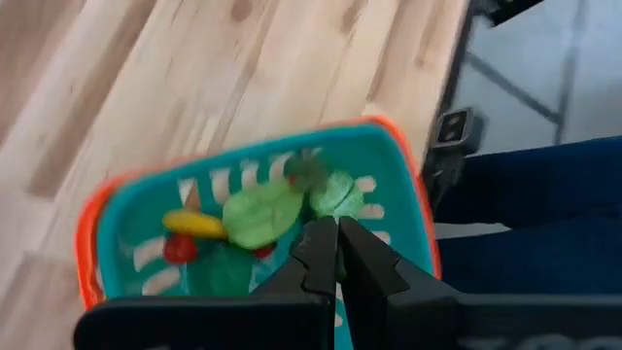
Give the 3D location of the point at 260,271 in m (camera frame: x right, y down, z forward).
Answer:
(-0.047, 0.084, 0.281)

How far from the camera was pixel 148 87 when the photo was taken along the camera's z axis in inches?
10.55

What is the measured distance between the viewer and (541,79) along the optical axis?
1.922 meters

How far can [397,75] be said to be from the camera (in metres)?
0.371

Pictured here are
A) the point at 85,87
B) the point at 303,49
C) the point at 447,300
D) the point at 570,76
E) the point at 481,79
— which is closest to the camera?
the point at 447,300

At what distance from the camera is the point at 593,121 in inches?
82.85

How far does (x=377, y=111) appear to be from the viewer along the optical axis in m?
0.357

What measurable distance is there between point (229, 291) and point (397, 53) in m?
0.315

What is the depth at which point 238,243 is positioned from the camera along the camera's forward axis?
254mm

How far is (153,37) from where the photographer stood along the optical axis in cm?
27.2

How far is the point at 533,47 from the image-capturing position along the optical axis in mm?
1918

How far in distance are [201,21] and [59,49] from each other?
0.114 meters

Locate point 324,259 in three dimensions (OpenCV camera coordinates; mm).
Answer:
(3, 19, 73)

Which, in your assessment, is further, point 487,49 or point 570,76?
point 570,76

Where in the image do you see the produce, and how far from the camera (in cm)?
[260,216], 25.7 cm

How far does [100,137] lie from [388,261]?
10.47 inches

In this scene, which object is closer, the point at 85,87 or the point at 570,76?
the point at 85,87

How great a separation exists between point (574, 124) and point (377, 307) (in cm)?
261.3
